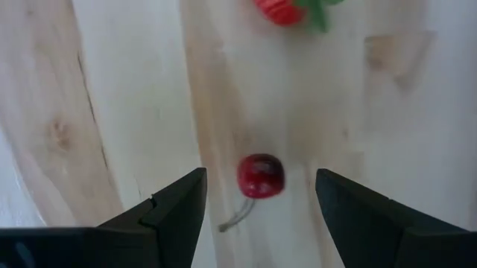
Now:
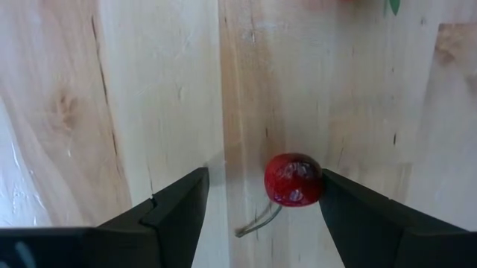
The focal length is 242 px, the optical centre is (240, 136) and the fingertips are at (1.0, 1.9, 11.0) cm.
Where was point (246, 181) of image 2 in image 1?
[221, 182]
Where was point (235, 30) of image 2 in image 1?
[198, 57]
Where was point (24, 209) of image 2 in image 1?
[26, 225]
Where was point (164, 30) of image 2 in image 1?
[140, 62]
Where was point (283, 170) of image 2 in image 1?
[252, 169]
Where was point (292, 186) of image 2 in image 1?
[260, 181]
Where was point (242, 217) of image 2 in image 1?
[222, 214]
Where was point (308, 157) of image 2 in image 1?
[271, 156]
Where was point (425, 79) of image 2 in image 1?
[361, 82]
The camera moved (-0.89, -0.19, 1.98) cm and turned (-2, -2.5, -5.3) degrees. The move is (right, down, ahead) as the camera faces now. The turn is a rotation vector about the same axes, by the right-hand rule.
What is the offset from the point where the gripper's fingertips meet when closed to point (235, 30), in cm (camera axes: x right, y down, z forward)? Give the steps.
Match in image 1: (198, 57)
Lens distortion: small
Corrected for the turn = (198, 57) rotated by (2, 2.5, 5.3) degrees = (216, 45)
Disparity in x = 216 - 235 = -19 px
Pixels from centre = 216 - 240 = -24 px
Depth = (focal length * move right - pixels from centre * move ahead) / disparity = (242 * (-0.89) - (-24) * 1.98) / (-19) = (-215.38 - (-47.52)) / (-19) = -167.86 / (-19) = 8.8 cm
Right of the camera = (x - centre x) * depth / focal length = (235 - 240) * 8.8 / 242 = -0.2 cm
Down from the camera = (y - centre y) * depth / focal length = (30 - 136) * 8.8 / 242 = -3.9 cm
Offset = (right, down, depth) - fingertips = (-0.2, -3.9, 8.8) - (1.0, 1.9, 11.0) = (-1.2, -5.8, -2.2) cm
If I closed now, would that point be between the fingertips? no
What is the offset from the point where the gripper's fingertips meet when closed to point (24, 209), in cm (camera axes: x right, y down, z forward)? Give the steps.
Match in image 1: (26, 225)
Lens distortion: small
Corrected for the turn = (26, 225) rotated by (2, 2.5, 5.3) degrees = (40, 194)
Disparity in x = 40 - 24 = 16 px
Pixels from centre = 40 - 240 = -200 px
Depth = (focal length * move right - pixels from centre * move ahead) / disparity = (242 * (-0.89) - (-200) * 1.98) / 16 = (-215.38 - (-396)) / 16 = 180.62 / 16 = 11.3 cm
Right of the camera = (x - centre x) * depth / focal length = (24 - 240) * 11.3 / 242 = -10.1 cm
Down from the camera = (y - centre y) * depth / focal length = (209 - 136) * 11.3 / 242 = 3.4 cm
Offset = (right, down, depth) - fingertips = (-10.1, 3.4, 11.3) - (1.0, 1.9, 11.0) = (-11.1, 1.5, 0.3) cm
If I closed now, would that point be between the fingertips? no
